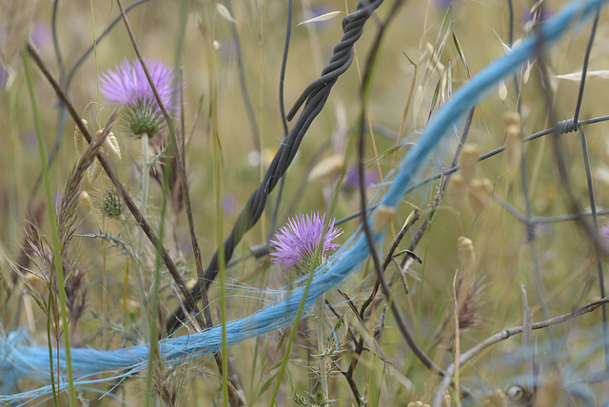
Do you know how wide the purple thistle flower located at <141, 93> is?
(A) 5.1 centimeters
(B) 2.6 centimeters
B
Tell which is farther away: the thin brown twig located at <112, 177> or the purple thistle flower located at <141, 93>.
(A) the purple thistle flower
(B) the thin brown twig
A
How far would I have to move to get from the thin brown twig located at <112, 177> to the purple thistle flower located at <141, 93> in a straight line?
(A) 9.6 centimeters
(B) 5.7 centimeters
B
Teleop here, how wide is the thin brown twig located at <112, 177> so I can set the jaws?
0.2 centimeters.
